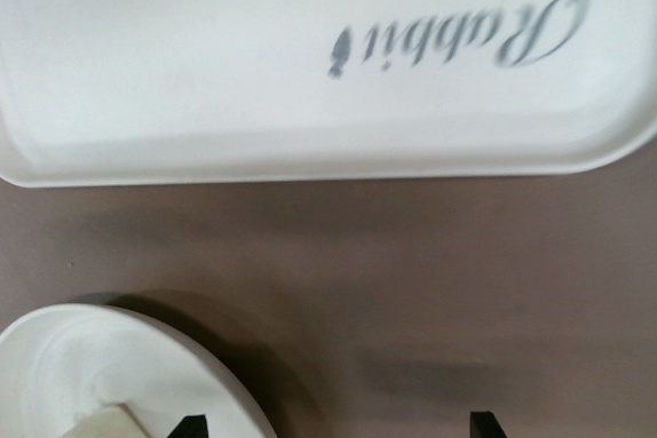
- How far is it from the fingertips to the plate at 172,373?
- 4.0 inches
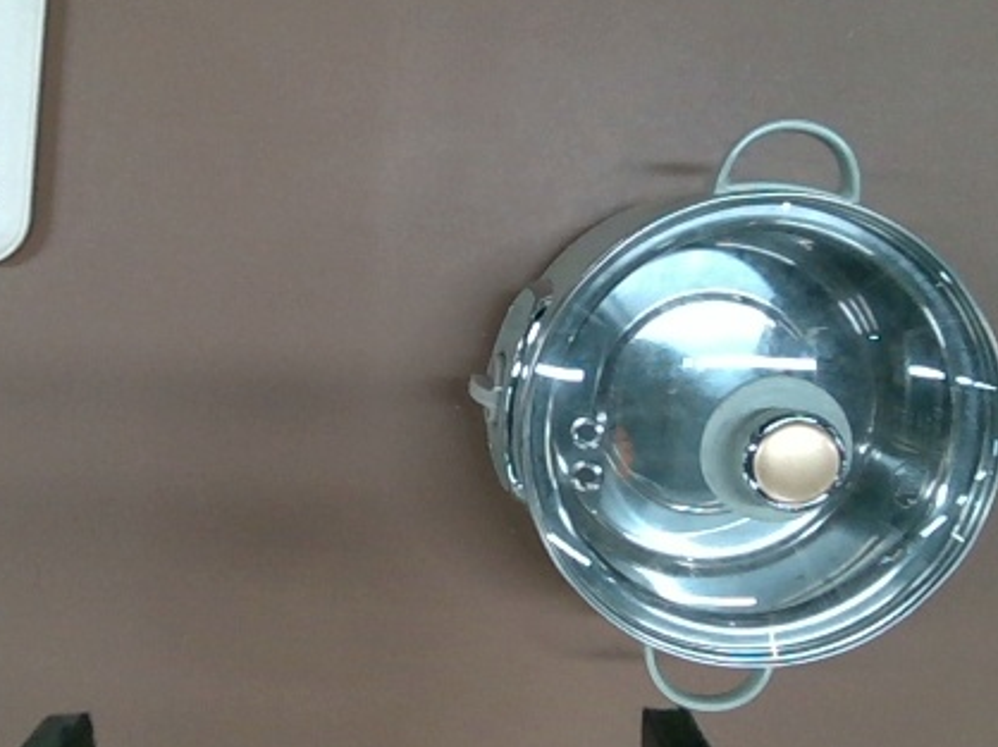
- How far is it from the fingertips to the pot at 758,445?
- 11.6 inches
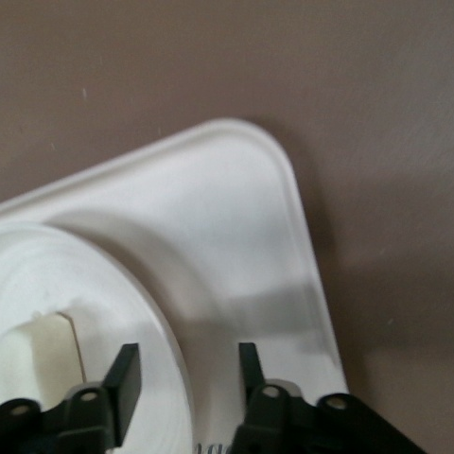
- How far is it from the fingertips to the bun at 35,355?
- 4.3 inches
